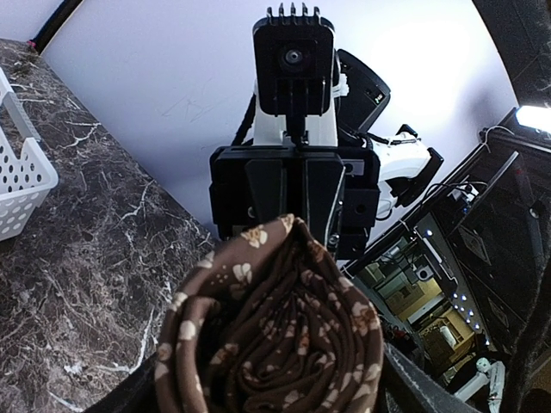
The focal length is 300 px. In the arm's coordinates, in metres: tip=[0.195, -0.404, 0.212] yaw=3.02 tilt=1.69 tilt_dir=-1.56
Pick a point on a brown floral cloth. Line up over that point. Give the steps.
Brown floral cloth: pixel (269, 331)
Where the gripper would land: below the picture
Offset right in the picture ≈ -0.017 m
Offset up in the picture ≈ -0.009 m (measured parallel to the ground, though from here the point appears above the landing spot)
Picture right, in the arm's axes = (cos(yaw), sin(yaw)) = (cos(3.02), sin(3.02)) = (-0.993, 0.121)
Picture up, in the arm's axes = (-sin(yaw), cos(yaw)) = (-0.121, -0.993)
Move = offset right × picture right + offset up × picture up = -0.017 × (-0.993, 0.121) + (-0.009) × (-0.121, -0.993) = (0.018, 0.007) m
Goal = tip + move = (0.195, -0.404) + (0.018, 0.007) = (0.213, -0.397) m
Length of the move = √(0.018² + 0.007²) = 0.019 m
Lined up before moving (within 0.02 m)? 0.019 < 0.02, so yes
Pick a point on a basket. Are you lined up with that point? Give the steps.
Basket: pixel (27, 176)
Where the gripper would land: below the picture
Offset right in the picture ≈ -0.200 m
Offset up in the picture ≈ 0.146 m
Picture right, in the arm's axes = (cos(yaw), sin(yaw)) = (cos(3.02), sin(3.02)) = (-0.993, 0.121)
Picture up, in the arm's axes = (-sin(yaw), cos(yaw)) = (-0.121, -0.993)
Move = offset right × picture right + offset up × picture up = -0.200 × (-0.993, 0.121) + 0.146 × (-0.121, -0.993) = (0.181, -0.169) m
Goal = tip + move = (0.195, -0.404) + (0.181, -0.169) = (0.376, -0.573) m
Length of the move = √(0.181² + (-0.169)²) = 0.248 m
Lined up (within 0.02 m)? 0.248 ≥ 0.02, so no
